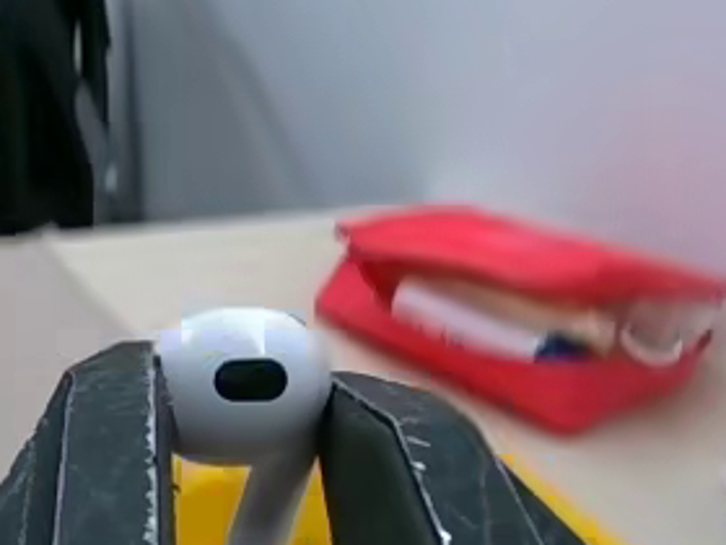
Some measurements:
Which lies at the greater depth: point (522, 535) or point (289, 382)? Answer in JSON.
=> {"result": "point (289, 382)"}
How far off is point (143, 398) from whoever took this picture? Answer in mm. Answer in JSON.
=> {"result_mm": 79}
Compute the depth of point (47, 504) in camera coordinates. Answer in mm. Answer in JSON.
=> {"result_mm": 65}
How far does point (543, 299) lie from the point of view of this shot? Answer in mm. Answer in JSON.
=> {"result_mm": 670}
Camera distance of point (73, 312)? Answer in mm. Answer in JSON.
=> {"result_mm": 686}
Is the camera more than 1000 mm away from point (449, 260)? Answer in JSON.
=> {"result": false}
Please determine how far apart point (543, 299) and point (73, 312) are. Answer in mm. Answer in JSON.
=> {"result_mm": 308}
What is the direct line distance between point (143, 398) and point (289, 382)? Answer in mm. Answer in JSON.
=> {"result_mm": 19}
